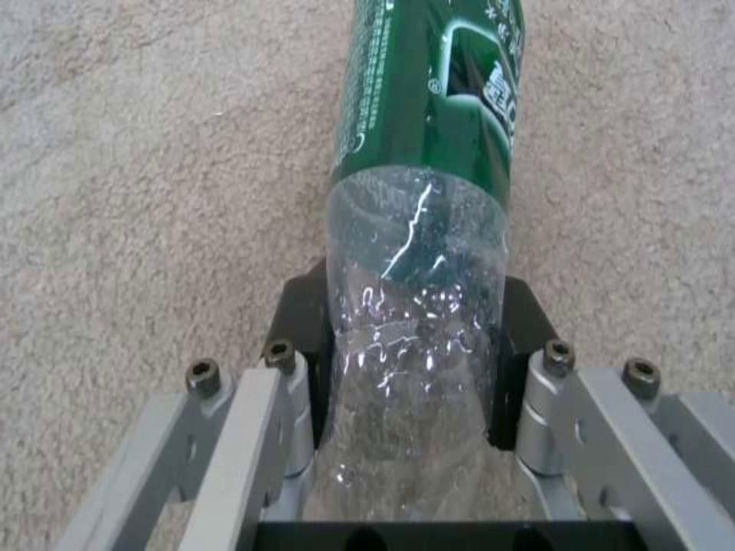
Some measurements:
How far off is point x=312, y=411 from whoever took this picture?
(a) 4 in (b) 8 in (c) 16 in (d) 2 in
(a)
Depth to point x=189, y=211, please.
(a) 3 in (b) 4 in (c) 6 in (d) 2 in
(c)
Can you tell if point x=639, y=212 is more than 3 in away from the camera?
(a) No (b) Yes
(b)
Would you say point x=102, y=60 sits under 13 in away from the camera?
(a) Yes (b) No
(a)
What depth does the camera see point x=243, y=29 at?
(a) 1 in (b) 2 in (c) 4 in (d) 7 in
(d)
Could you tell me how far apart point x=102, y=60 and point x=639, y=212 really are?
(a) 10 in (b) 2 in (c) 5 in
(a)
